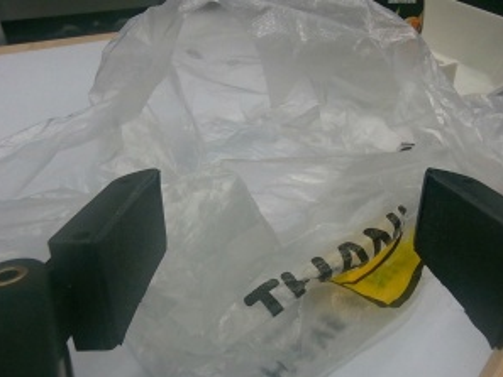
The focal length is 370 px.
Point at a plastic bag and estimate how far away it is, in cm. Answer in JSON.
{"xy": [320, 129], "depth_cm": 33.6}
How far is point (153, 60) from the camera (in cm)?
16.8
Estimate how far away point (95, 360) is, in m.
0.182
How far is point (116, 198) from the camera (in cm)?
8.4
